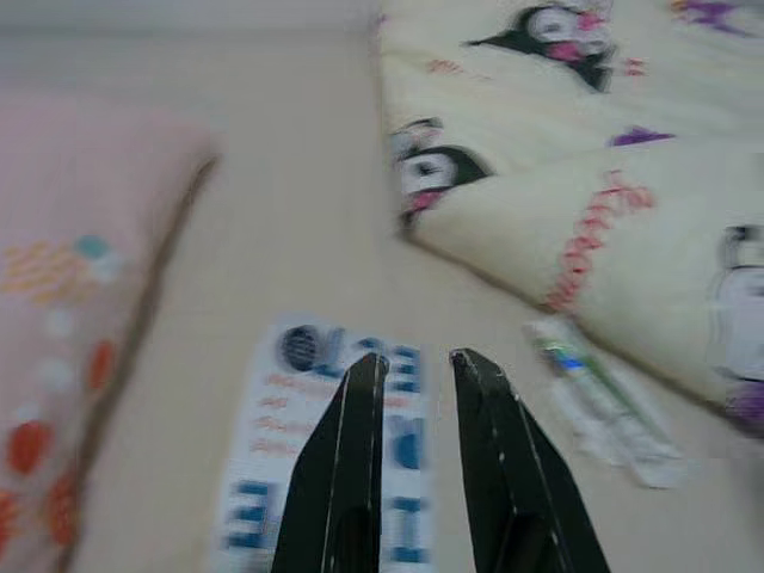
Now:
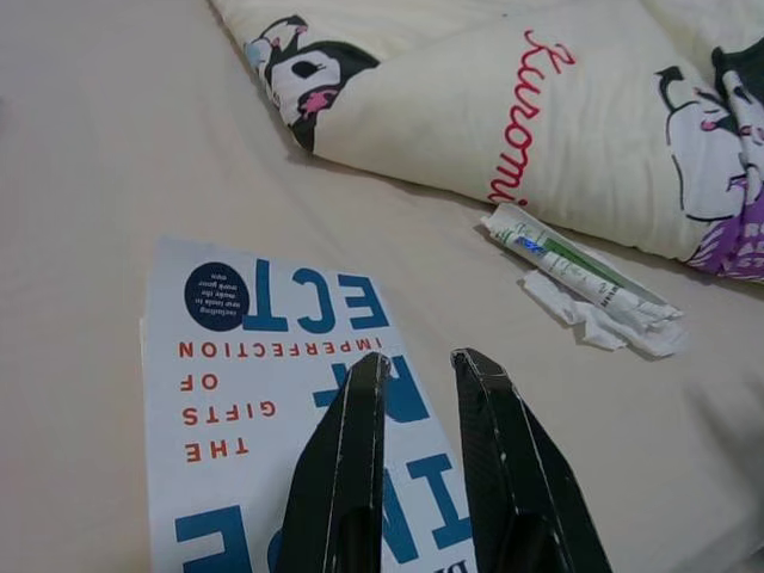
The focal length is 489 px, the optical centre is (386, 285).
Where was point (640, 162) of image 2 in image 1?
[684, 310]
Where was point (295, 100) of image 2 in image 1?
[409, 195]
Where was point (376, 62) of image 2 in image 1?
[486, 170]
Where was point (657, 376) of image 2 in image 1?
[639, 501]
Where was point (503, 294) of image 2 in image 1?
[528, 390]
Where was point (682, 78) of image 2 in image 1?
[756, 239]
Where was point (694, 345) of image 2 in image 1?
[693, 486]
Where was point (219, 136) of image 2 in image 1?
[353, 208]
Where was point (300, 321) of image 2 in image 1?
hidden
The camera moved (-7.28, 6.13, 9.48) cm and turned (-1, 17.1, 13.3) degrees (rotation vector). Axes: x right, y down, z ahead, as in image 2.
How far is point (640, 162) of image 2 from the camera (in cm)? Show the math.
In image 1: (684, 310)
Lens distortion: small
Without the rotation = (684, 310) rotated by (1, -17.1, -13.3) degrees = (509, 254)
Shift in x = 509 − 640 = -131 px
Pixels from centre = 509 − 386 = 123 px
Depth = (focal length × move right − pixels from centre × move ahead) / shift = (489 × (-7.28) − 123 × 9.48) / (-131) = (-3559.92 − 1166.04) / (-131) = -4725.96 / (-131) = 36.1 cm
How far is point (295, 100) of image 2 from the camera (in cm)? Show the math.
In image 1: (409, 195)
Lens distortion: small
Without the rotation = (409, 195) rotated by (1, -17.1, -13.3) degrees = (238, 197)
Shift in y = 197 − 100 = 97 px
Pixels from centre = 197 − 285 = -88 px
Depth = (focal length × move down − pixels from centre × move ahead) / shift = (489 × 6.13 − (-88) × 9.48) / 97 = (2997.57 − (-834.24)) / 97 = 3831.81 / 97 = 39.5 cm
